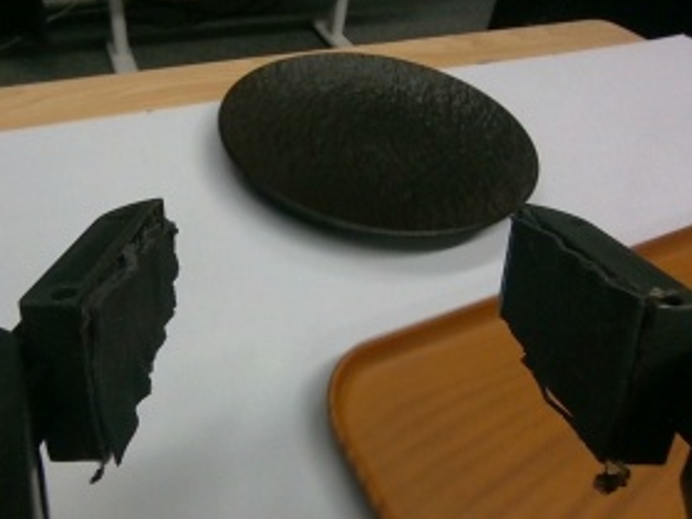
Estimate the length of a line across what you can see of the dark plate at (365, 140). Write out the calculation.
True size ≈ 20.5 cm
Opposite edges: (219, 113), (537, 177)
Size in pixels = √((537 - 219)² + (177 - 113)²) = 324 px
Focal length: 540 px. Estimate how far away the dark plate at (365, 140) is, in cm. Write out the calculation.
Depth = focal length · true size / size in pixels = 540 · 20.5 / 324 = 34.2 cm
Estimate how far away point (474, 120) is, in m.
0.384
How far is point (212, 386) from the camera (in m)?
0.231
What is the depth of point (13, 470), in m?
0.049
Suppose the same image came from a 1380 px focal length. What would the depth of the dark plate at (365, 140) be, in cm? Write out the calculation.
Depth = focal length · true size / size in pixels = 1380 · 20.5 / 324 = 87.3 cm
